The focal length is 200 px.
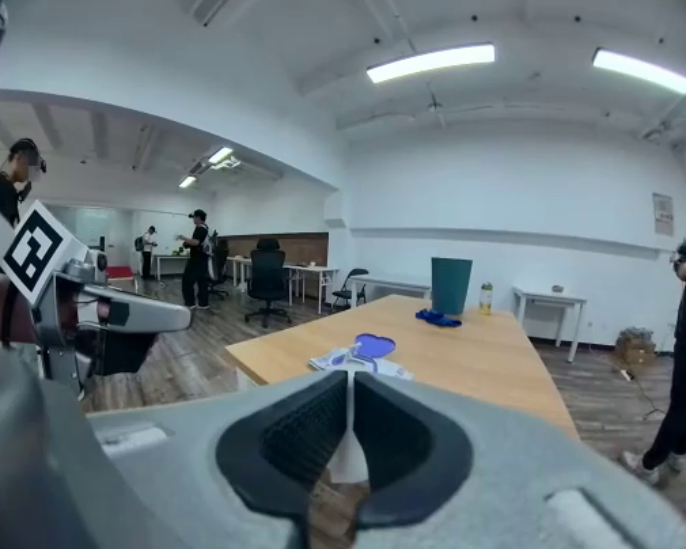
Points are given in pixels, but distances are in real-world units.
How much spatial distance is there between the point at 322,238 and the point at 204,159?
302.3 centimetres

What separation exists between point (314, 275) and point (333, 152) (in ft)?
7.276

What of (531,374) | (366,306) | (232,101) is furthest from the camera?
(232,101)

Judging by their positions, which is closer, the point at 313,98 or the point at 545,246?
the point at 545,246

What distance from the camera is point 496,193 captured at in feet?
7.197

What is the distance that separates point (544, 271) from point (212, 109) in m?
4.230

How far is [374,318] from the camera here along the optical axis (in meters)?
0.871

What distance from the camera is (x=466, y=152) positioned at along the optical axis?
2.325m

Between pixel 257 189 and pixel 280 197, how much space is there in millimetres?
986

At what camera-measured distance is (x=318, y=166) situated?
107.95 inches

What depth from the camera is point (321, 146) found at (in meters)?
2.729

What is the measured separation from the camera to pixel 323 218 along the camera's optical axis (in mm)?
3457

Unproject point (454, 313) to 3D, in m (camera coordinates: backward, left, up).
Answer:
(-0.934, -0.556, -0.197)

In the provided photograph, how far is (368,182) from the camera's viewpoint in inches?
125.68

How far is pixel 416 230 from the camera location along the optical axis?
2.945 metres

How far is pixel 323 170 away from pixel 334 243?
4.092 ft

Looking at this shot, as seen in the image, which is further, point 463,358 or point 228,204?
point 228,204

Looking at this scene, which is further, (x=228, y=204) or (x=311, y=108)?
(x=228, y=204)

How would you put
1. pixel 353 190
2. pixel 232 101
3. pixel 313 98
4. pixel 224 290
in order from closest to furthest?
1. pixel 232 101
2. pixel 313 98
3. pixel 353 190
4. pixel 224 290

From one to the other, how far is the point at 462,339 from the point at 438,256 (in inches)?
95.34

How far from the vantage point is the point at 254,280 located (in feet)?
9.145

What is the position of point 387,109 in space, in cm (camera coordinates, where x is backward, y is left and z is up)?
(-243.3, -62.4, 240.2)

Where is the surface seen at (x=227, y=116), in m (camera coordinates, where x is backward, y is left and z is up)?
(-1.605, 1.185, 1.579)
